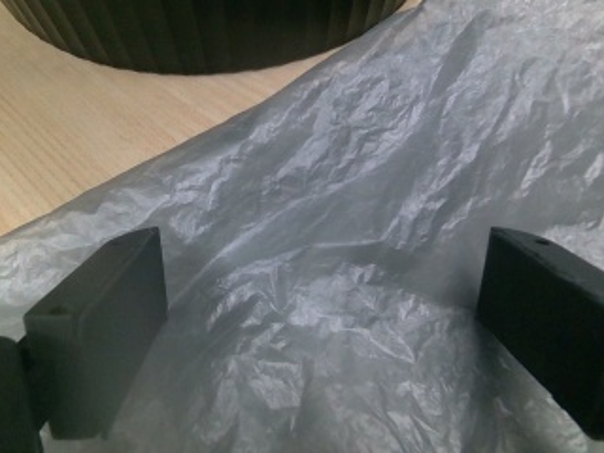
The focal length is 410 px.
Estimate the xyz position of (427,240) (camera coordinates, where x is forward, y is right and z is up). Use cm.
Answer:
(11.4, 3.4, -0.4)

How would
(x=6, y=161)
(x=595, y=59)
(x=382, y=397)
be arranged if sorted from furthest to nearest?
(x=595, y=59), (x=6, y=161), (x=382, y=397)

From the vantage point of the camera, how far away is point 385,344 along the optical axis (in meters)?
0.101

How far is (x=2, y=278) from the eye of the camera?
0.105 m

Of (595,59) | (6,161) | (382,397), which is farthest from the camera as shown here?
(595,59)

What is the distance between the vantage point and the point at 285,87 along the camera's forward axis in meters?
0.141

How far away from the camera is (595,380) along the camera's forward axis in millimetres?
64

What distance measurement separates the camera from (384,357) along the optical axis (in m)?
0.099

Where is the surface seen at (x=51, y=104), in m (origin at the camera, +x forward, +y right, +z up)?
(0.135, -0.085, 0.041)

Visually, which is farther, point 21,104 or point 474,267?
point 21,104

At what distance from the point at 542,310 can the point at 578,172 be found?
0.245ft

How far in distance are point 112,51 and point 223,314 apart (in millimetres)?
99

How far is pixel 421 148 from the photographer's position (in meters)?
0.130

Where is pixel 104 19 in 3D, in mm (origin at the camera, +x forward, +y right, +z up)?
(125, -62, 65)

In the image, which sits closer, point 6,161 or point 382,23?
point 6,161

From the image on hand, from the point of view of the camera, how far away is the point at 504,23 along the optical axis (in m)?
0.161

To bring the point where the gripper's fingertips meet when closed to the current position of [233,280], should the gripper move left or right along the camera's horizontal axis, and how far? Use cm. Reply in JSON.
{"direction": "left", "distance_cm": 2.3}

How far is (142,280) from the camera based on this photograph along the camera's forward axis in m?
0.078

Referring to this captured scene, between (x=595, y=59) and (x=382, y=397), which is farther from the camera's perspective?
(x=595, y=59)

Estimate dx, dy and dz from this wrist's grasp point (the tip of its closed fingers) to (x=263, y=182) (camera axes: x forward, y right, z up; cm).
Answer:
(1.0, -1.6, 2.0)

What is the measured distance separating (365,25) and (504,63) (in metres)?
0.052

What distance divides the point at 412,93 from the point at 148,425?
12.6 centimetres

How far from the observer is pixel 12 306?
0.102 metres

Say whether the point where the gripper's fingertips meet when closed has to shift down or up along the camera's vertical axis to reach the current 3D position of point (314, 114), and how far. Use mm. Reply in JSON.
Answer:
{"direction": "up", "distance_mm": 43}

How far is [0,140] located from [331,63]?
113 mm

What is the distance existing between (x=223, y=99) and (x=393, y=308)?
88 mm

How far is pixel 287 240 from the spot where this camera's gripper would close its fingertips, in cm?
0.9
